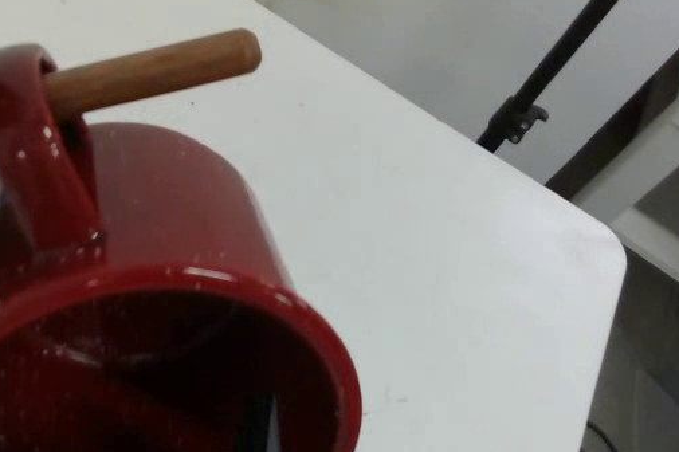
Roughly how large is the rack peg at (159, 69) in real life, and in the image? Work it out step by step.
True size ~ 4.5 cm
Edge pixels: (49, 98), (258, 44)
Apparent size = sqrt((258 - 49)**2 + (98 - 44)**2) = 216 px
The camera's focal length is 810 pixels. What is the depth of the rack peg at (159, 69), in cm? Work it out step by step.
Distance from the camera = focal length * true size / apparent size = 810 * 4.5 / 216 = 16.9 cm
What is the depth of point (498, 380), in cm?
51.9
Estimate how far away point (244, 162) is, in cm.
52.9
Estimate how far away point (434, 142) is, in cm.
60.4
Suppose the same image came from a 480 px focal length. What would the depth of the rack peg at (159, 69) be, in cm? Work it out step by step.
Distance from the camera = focal length * true size / apparent size = 480 * 4.5 / 216 = 10.0 cm
